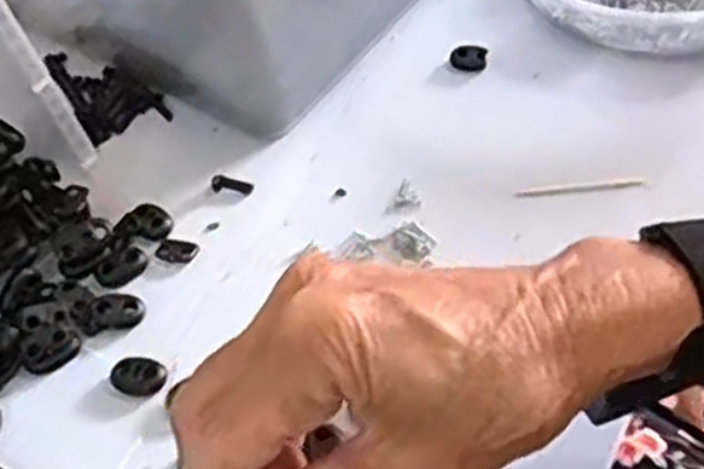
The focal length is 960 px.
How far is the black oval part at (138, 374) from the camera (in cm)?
37.5
